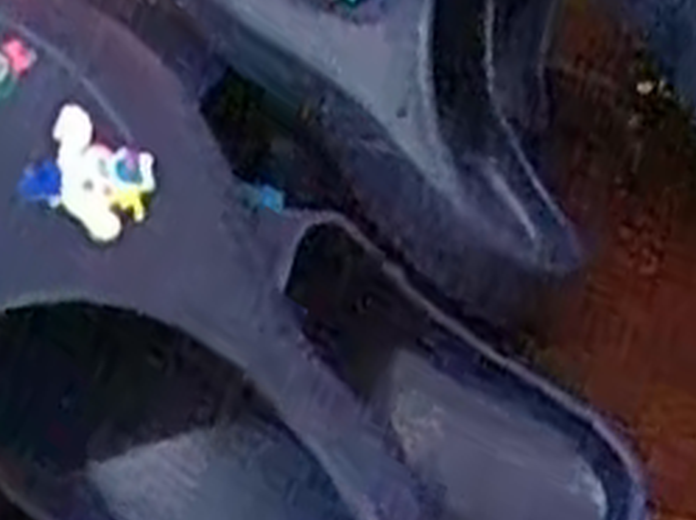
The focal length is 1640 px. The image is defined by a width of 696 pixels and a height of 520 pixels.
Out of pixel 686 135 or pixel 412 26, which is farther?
pixel 686 135

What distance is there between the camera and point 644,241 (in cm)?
99.4

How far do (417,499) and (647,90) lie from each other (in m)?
0.512

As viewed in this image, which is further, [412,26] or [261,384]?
[412,26]

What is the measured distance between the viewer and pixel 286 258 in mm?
613

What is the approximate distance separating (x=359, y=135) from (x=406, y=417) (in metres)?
0.205

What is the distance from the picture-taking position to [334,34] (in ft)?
2.700

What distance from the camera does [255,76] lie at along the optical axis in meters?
0.865

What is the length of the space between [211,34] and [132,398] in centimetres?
34.9

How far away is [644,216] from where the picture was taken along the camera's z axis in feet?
3.332

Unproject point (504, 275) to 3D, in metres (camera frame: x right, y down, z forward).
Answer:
(0.084, 0.008, 0.882)

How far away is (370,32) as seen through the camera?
0.818 m

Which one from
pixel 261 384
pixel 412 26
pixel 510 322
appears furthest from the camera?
pixel 510 322

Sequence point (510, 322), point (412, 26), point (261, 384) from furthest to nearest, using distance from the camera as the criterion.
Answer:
point (510, 322)
point (412, 26)
point (261, 384)

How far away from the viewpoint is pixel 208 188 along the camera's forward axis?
62.2cm

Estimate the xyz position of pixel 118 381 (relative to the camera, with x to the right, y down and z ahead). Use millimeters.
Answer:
(-78, 42, 568)

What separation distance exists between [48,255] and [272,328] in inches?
3.23

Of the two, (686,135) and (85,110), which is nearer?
(85,110)

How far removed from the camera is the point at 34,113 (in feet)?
1.935

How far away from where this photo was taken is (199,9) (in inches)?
34.92

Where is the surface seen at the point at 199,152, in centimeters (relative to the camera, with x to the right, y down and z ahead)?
(-5.6, -4.1, 62.9)

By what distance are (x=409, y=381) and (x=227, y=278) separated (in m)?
0.116

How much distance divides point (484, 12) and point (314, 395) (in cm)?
39.9
